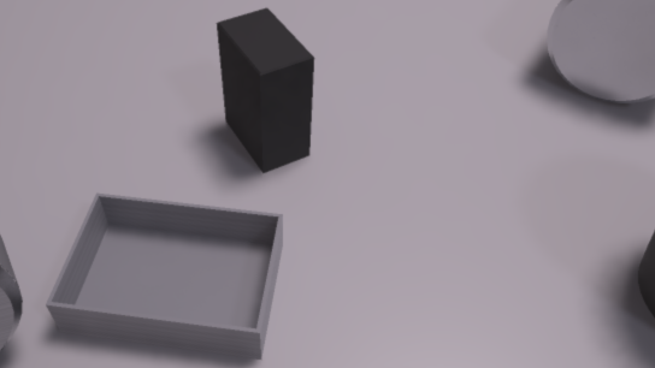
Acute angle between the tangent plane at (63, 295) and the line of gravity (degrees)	0
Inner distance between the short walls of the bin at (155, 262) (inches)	3.2
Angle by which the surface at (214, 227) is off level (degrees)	90
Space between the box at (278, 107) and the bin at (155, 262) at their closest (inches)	1.7
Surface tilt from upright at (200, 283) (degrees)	90
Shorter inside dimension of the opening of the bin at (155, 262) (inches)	2.2
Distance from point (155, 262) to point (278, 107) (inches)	3.5
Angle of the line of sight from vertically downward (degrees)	43
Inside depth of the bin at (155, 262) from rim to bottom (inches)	0.8
